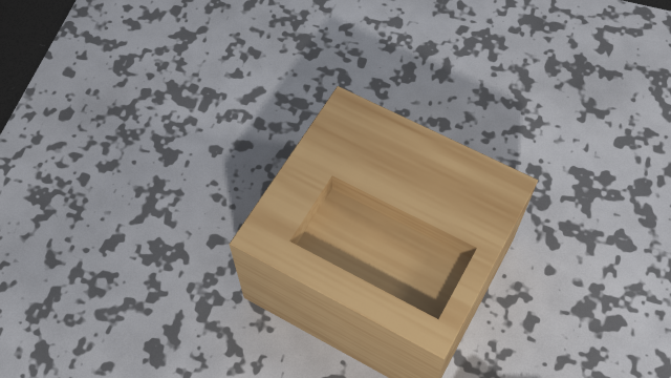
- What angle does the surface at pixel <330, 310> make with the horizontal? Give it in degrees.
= 90
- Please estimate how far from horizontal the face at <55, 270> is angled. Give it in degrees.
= 0
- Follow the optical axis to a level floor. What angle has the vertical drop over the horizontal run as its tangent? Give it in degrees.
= 62
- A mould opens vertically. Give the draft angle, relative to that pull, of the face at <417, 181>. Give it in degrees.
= 90
